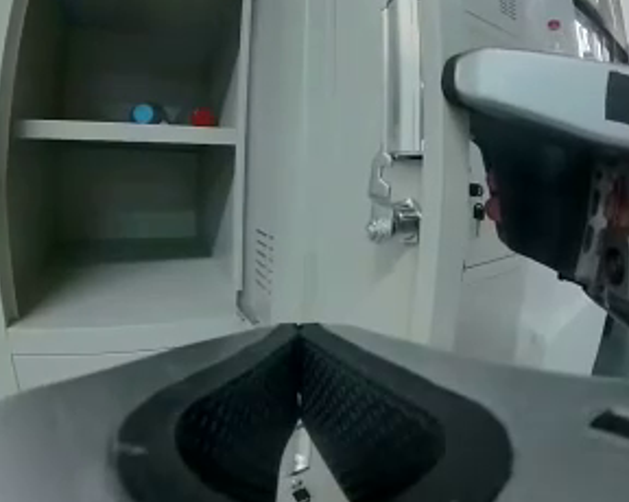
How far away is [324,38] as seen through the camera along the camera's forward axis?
190 millimetres

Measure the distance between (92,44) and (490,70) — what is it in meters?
0.72

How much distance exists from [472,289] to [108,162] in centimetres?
74.5

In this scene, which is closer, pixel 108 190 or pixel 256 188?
pixel 256 188

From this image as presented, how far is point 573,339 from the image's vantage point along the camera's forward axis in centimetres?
75.2

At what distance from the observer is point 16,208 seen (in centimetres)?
27.5

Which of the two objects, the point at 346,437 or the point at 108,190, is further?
the point at 108,190

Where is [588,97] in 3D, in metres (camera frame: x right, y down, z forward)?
(0.101, -0.049, 0.092)

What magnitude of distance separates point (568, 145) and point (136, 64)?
718 mm

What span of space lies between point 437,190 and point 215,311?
1.017 feet

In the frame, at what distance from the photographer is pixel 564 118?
9.8 cm

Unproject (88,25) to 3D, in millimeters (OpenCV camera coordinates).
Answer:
(-436, -410, 445)

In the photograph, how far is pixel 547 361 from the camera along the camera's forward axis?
684mm

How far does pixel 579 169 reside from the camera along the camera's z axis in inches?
5.45

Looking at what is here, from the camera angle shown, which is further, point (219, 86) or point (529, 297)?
point (529, 297)

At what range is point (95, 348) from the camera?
1.001 feet

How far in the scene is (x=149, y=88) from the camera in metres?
0.57

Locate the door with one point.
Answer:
(354, 114)
